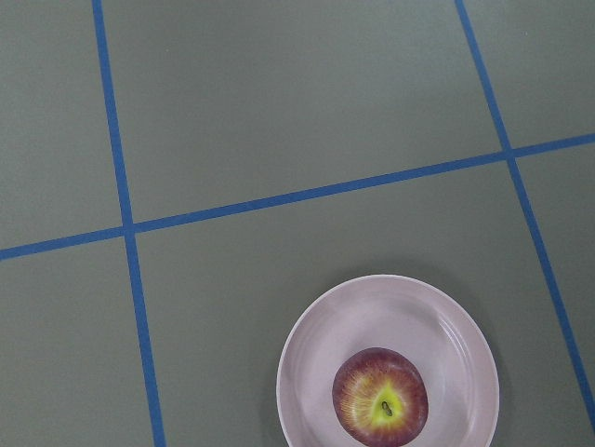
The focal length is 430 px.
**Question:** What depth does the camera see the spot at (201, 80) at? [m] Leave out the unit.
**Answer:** 0.462

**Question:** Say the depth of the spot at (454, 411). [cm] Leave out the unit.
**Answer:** 40.5

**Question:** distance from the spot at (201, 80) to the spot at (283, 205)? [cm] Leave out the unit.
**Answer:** 16.2

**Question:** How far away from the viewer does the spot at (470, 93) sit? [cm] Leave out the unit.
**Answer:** 47.6

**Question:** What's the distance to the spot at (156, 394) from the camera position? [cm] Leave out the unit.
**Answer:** 39.8

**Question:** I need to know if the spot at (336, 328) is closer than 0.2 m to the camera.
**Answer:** no

